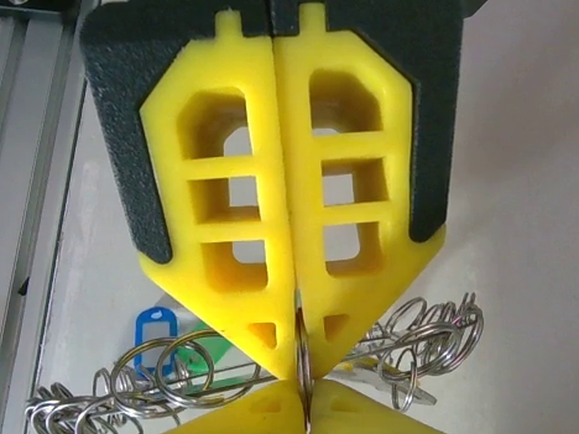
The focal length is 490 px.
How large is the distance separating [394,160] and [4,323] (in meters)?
0.27

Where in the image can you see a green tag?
(198, 356)

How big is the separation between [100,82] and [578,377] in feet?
1.06

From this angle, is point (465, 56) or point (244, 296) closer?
point (244, 296)

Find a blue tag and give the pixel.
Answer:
[156,333]

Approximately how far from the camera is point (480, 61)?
14.03 inches

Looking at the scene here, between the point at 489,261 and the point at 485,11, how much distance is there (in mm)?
198

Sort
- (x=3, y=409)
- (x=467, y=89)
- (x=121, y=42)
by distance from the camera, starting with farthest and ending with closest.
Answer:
(x=467, y=89), (x=3, y=409), (x=121, y=42)

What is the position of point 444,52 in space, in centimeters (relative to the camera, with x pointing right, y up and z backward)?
(2.3, 2.4, -7.1)

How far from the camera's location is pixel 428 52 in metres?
0.07

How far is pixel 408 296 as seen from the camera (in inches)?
11.62

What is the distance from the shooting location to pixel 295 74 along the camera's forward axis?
7.1 centimetres

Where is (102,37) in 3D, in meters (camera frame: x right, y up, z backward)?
(-0.026, 0.025, -0.069)

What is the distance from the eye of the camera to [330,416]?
7.5cm

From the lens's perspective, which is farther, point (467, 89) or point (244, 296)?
point (467, 89)

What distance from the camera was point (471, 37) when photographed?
36.2 centimetres

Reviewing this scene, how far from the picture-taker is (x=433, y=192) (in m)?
0.08

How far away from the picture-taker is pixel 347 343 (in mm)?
89

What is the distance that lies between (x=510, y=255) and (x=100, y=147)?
0.884 feet
